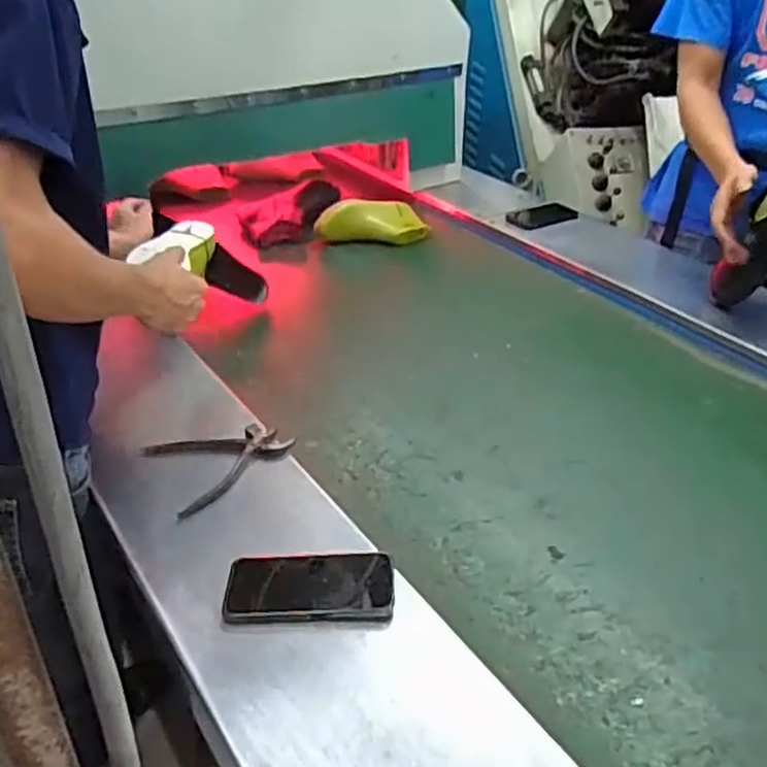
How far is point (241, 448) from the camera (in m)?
0.935
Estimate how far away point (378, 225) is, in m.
1.571
